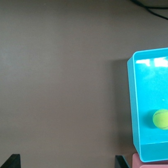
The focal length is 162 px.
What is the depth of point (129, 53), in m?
0.53
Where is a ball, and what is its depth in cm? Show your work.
Position in the image: (164, 119)
Opposite edges: (164, 109), (164, 130)
Apparent size = 130 - 109 = 21 px
True size ~ 6.5 cm
Distance = focal length * true size / apparent size = 162 * 6.5 / 21 = 50.1 cm
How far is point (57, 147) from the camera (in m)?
0.58
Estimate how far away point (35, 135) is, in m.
0.57
